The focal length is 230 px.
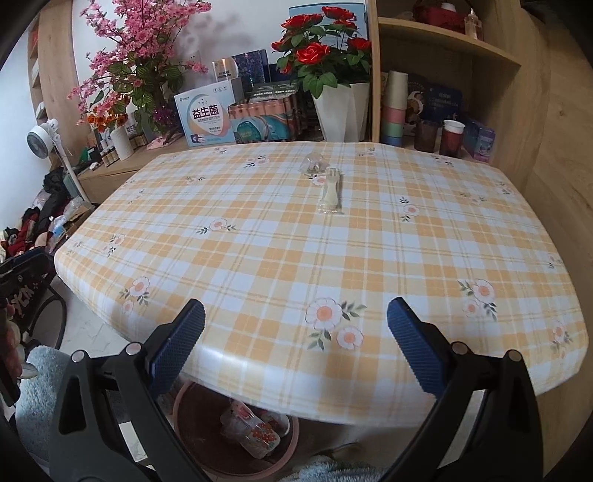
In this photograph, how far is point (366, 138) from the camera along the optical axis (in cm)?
60.8

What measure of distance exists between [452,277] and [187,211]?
0.451 m

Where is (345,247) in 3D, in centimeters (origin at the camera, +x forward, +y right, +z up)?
(30.0, 6.4, -1.3)

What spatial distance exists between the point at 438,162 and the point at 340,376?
534mm

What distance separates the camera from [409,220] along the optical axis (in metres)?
0.326

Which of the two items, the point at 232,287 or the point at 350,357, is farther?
the point at 232,287

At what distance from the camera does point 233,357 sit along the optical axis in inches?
8.03

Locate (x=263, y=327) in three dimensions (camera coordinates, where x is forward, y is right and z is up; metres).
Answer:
(0.227, -0.036, -0.096)

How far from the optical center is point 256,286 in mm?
267

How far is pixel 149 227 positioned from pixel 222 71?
26.46 inches

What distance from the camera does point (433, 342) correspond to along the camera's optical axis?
7.1cm

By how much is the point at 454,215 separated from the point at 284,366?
1.143 feet

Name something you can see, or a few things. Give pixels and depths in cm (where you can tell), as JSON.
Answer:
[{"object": "small crumpled clear scrap", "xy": [313, 163]}, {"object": "checked table", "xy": [371, 241], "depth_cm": 30.2}]

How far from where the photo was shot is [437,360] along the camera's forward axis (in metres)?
0.061

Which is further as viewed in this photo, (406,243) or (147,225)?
(147,225)

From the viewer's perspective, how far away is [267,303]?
0.249 m

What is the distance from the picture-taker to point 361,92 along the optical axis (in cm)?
49.9

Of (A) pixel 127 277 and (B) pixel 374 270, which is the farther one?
(A) pixel 127 277
